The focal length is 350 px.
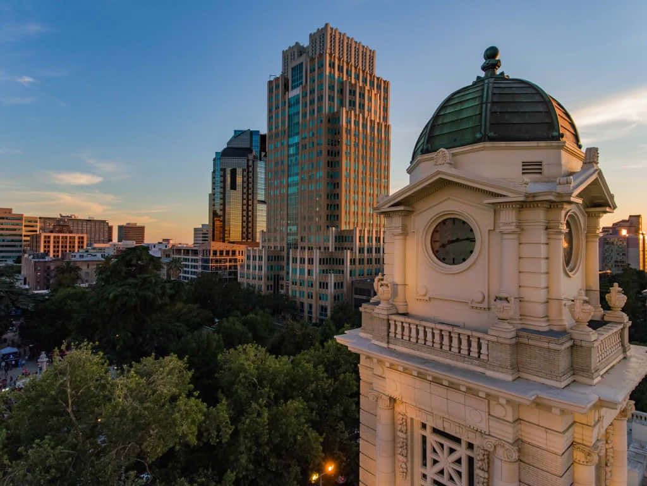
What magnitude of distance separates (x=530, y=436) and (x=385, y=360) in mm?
3743

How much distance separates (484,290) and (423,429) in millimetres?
4319

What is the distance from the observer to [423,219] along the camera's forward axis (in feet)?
34.8

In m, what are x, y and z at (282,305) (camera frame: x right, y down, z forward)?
(-8.84, 13.50, 76.12)

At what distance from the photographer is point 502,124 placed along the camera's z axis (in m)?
9.76

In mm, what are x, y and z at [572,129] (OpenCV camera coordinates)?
(7484, -3414, 10562)

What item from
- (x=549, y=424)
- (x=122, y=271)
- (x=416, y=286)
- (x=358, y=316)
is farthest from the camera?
(x=358, y=316)

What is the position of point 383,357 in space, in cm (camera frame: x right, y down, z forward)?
(172, 326, 1002)

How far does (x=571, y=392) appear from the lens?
24.3 ft

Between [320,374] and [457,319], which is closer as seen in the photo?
[457,319]

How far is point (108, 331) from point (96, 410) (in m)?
21.4

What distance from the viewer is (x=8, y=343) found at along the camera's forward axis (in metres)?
59.0

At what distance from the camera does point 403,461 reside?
1016cm

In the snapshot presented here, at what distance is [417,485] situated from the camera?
10086 millimetres

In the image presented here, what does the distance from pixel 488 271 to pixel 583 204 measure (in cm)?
409

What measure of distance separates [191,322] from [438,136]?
1879 inches

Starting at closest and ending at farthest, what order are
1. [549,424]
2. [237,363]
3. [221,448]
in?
[549,424], [221,448], [237,363]

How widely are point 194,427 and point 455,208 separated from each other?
16260 millimetres

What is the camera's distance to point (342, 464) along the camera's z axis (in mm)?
22641

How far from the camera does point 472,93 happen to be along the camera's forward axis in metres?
10.7

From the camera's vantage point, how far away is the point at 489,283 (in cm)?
920

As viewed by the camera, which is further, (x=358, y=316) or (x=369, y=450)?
(x=358, y=316)

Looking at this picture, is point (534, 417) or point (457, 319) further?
point (457, 319)
